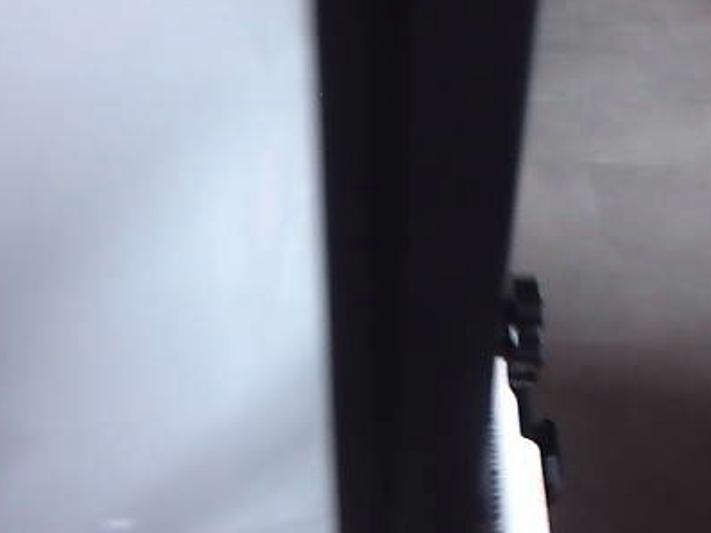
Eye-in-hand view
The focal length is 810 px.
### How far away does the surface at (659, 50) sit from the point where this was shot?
2.33m

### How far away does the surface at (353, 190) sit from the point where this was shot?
0.16m

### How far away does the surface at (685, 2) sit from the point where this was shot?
2.62m

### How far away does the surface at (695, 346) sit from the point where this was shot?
1.38m

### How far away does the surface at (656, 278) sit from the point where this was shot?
1.53m

